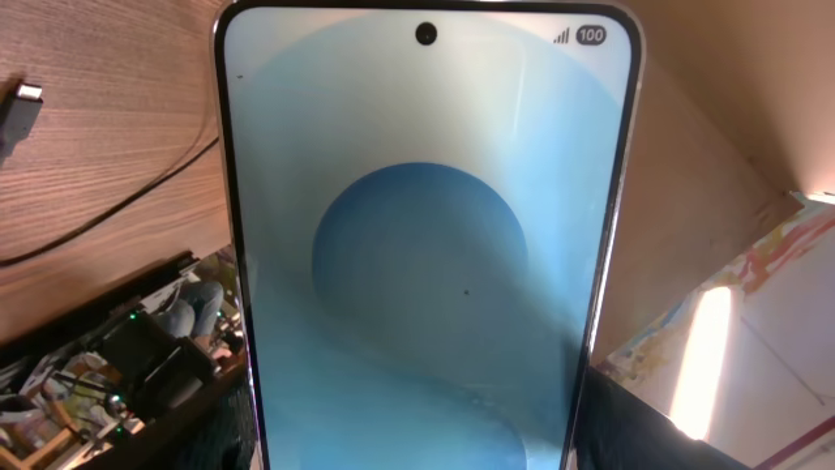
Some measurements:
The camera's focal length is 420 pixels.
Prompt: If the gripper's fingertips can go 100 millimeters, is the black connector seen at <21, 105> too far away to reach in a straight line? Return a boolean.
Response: true

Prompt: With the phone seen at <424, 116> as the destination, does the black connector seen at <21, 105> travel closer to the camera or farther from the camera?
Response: closer

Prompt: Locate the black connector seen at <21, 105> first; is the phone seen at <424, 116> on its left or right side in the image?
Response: right

